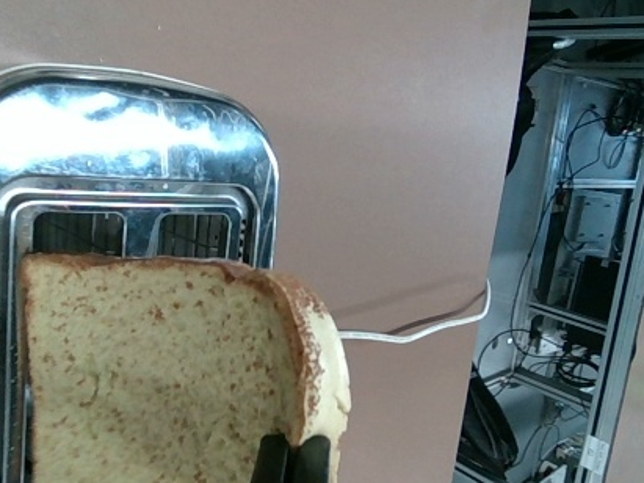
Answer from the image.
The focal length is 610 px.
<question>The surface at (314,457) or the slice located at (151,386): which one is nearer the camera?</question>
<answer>Closer: the surface at (314,457)</answer>
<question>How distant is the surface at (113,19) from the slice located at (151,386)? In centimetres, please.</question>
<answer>roughly 31.0 centimetres</answer>
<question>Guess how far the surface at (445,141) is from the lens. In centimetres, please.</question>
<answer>Maybe 67.1 centimetres.</answer>
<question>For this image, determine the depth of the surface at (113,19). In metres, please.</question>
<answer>About 0.404 metres from the camera.</answer>
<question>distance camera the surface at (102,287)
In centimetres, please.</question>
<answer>Approximately 18.6 centimetres.</answer>
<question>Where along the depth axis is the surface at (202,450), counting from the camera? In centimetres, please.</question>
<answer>About 16.7 centimetres from the camera.</answer>
